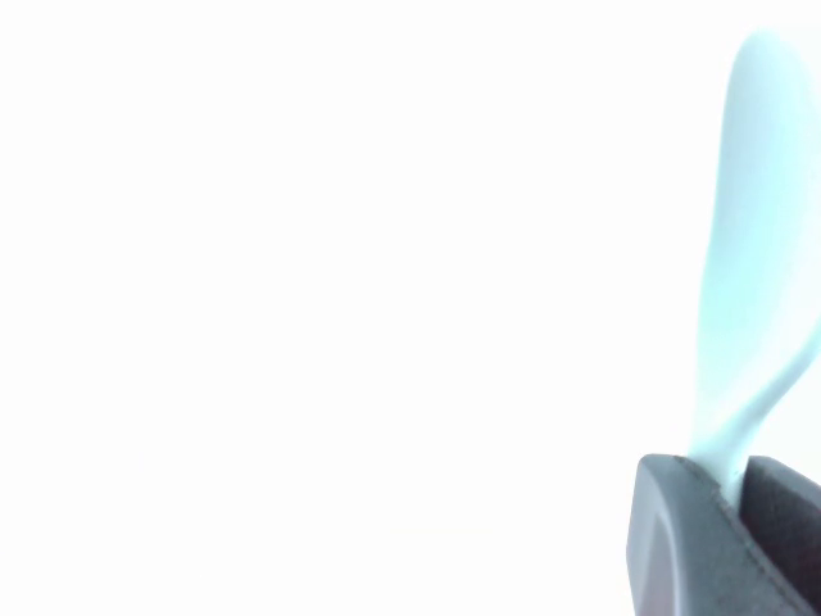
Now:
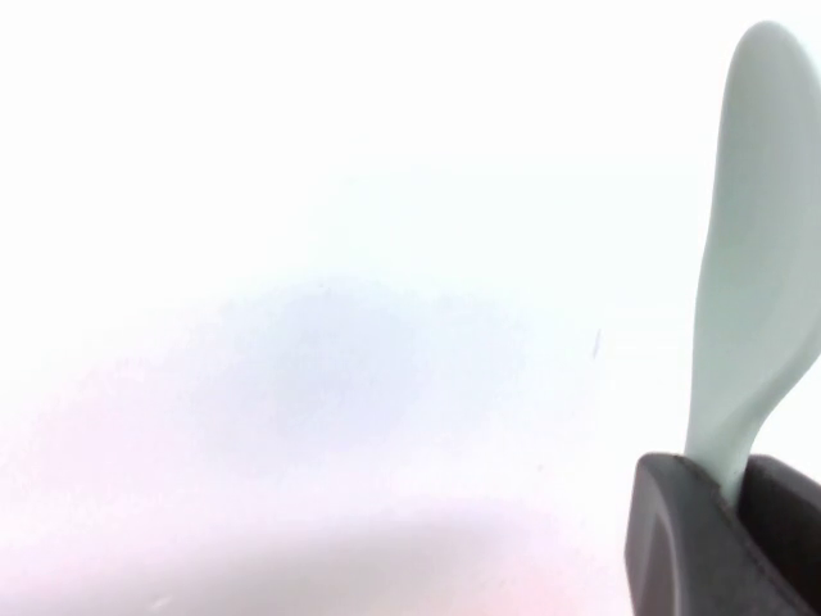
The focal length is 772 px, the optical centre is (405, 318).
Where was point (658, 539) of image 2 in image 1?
on the gripper
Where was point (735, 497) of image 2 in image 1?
on the gripper
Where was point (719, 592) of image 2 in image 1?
on the gripper
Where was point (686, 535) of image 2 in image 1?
on the gripper
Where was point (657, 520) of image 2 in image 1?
on the gripper
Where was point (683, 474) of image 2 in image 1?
on the gripper
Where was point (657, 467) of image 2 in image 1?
on the gripper
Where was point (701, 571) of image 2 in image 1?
on the gripper
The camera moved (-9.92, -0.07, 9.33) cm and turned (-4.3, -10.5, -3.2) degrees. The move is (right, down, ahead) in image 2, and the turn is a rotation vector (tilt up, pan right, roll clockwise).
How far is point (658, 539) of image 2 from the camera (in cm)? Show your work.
Same point in image 1: it moves with the camera, so can't triangulate
Depth ≈ 10.0 cm
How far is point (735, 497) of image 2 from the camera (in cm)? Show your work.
Same point in image 1: it moves with the camera, so can't triangulate
Depth ≈ 10.5 cm
